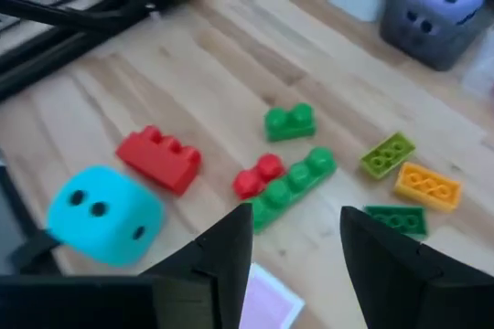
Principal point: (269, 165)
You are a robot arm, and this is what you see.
Compute the offset of the die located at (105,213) from the fingertips (where they meet when closed) in the camera frame, x right, y down, z forward, in centimeters.
=> [-16.8, 2.6, 17.3]
